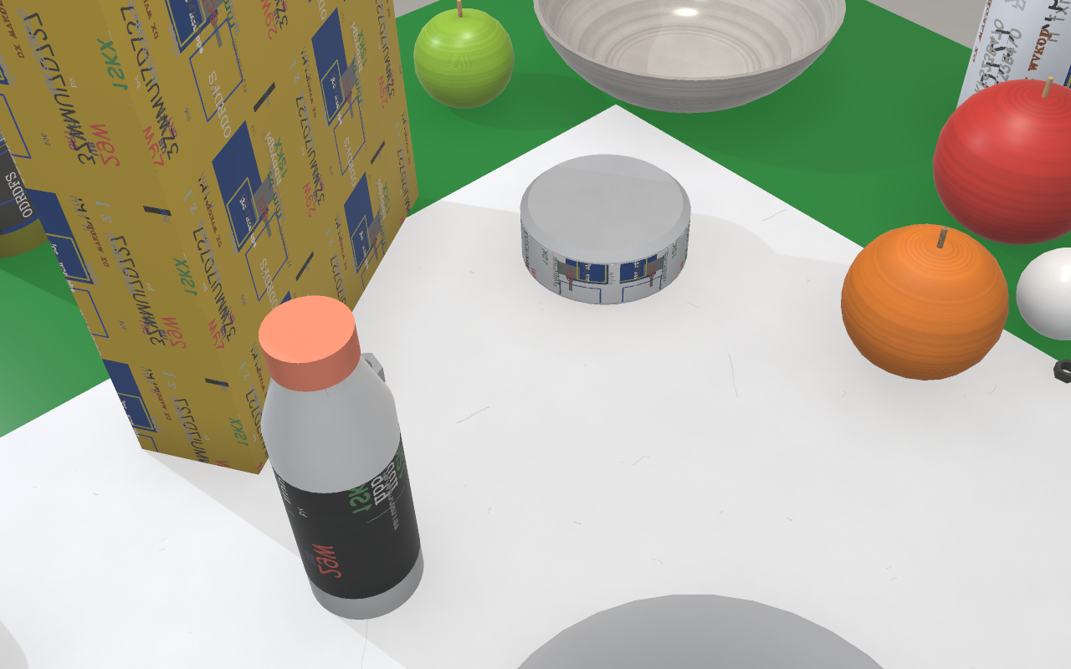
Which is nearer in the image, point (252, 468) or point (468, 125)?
point (252, 468)

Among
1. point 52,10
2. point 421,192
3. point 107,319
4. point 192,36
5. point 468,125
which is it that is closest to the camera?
point 52,10

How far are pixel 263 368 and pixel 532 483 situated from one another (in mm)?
123

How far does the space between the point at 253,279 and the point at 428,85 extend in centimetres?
24.7

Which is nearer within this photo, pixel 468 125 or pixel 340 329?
pixel 340 329

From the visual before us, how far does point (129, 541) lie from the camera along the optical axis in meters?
0.455

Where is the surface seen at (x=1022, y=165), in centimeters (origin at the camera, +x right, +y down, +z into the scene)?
(22.7, -7.9, 51.6)

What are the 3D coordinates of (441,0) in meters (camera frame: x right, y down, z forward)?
(-0.065, -0.232, 0.766)

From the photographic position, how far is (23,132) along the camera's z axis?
0.366 meters

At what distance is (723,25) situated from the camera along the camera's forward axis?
0.716 m

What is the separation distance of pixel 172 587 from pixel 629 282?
245 mm

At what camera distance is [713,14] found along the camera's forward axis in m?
0.720

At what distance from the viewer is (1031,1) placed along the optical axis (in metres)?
0.557

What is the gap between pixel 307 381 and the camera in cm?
34.1

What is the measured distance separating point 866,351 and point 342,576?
0.808 ft

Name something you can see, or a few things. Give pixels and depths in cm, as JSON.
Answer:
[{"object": "bottle", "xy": [339, 460], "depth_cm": 35.9}]

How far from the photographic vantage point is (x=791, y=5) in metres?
0.691

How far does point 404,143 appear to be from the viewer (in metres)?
0.575
